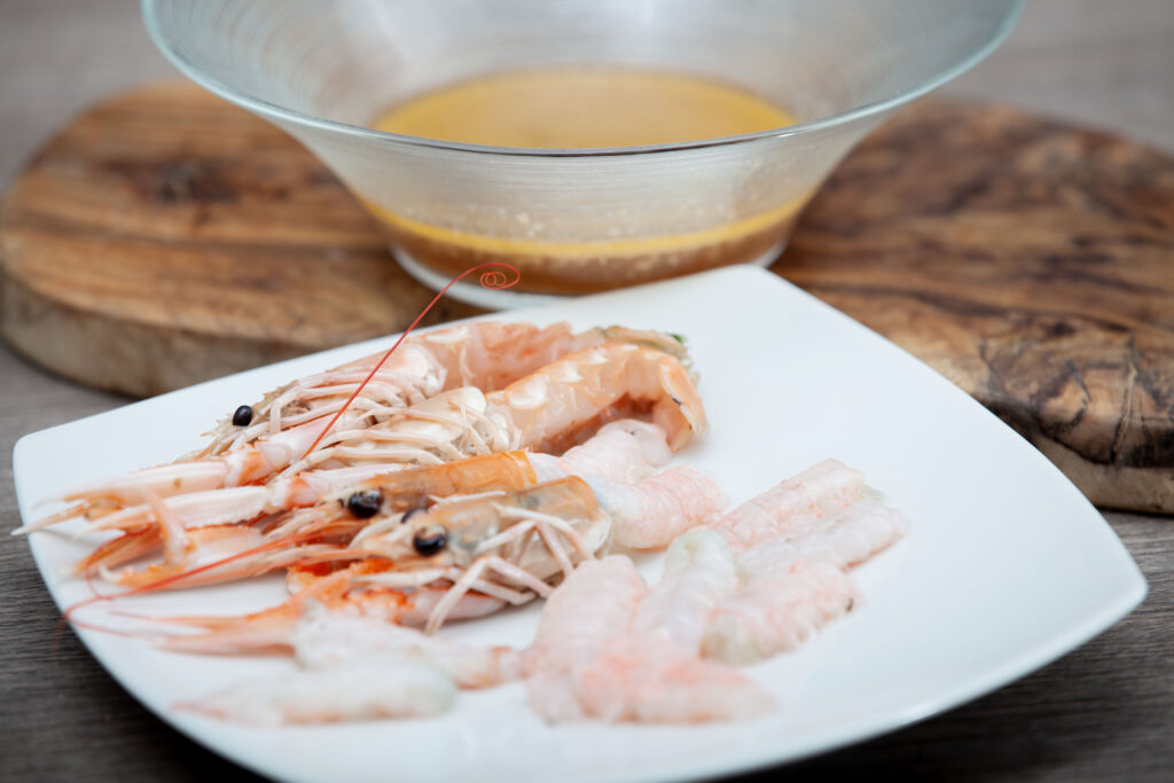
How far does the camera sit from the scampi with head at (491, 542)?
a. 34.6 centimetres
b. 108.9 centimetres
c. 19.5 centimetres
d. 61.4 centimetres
a

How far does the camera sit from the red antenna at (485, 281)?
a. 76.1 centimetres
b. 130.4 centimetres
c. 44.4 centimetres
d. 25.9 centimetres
c

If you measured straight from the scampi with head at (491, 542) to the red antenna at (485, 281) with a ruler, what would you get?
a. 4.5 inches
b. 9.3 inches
a

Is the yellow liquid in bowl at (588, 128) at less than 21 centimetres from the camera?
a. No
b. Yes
a

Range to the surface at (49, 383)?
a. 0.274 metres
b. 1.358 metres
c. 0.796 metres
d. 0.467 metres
d

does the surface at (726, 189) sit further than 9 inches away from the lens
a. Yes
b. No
a

